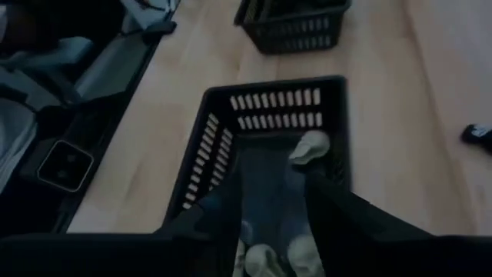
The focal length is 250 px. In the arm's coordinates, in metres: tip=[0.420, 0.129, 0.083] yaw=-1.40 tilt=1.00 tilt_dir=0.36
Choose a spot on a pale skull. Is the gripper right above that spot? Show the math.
Pale skull: pixel (303, 255)
Going straight down, the gripper lands at: (299, 234)
Gap right in the image ~ 0.003 m
Gap up in the image ~ -0.018 m
Image right, in the arm's axes = (cos(yaw), sin(yaw)) = (cos(-1.40), sin(-1.40)) = (0.170, -0.985)
Image up, in the arm's axes = (-sin(yaw), cos(yaw)) = (0.985, 0.170)
Move = gap right * image right + gap up * image up = 0.003 * (0.170, -0.985) + (-0.018) * (0.985, 0.170) = (-0.017, -0.006) m
Target = tip + move = (0.420, 0.129) + (-0.017, -0.006) = (0.403, 0.123) m
Distance to move = sqrt((-0.017)**2 + (-0.006)**2) = 0.018 m
Lined up (within 0.02 m)? 0.018 < 0.02, so yes
